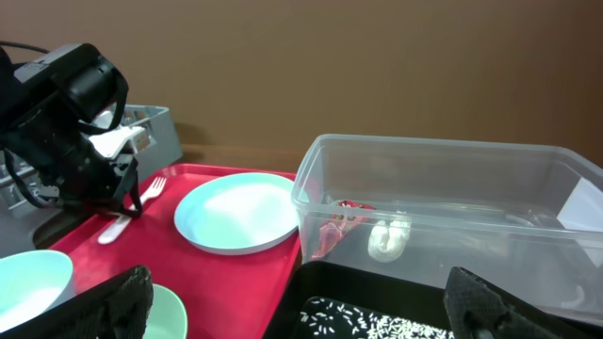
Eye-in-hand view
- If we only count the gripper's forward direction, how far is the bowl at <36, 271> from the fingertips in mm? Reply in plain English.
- The approach depth from the fingertips to the bowl at <36, 271> is about 166 mm.
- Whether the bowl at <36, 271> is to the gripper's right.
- No
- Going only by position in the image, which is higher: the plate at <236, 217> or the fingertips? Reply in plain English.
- In the image, the plate at <236, 217> appears higher than the fingertips.
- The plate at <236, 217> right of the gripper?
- No
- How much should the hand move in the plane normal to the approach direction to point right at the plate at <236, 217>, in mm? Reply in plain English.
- To center the plate at <236, 217> on the tool axis, the gripper moves 91 mm left and 172 mm down.
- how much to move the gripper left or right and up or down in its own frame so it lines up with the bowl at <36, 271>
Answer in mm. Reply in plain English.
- The sideways and vertical offset from the gripper's axis to the bowl at <36, 271> is 271 mm left and 155 mm down.
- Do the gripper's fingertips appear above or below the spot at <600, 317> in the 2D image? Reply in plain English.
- In the 2D image, the gripper's fingertips are above the spot at <600, 317>.
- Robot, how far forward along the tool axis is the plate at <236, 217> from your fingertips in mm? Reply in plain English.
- Measured along the approach axis, the fingertips are short of the plate at <236, 217> by 295 mm.
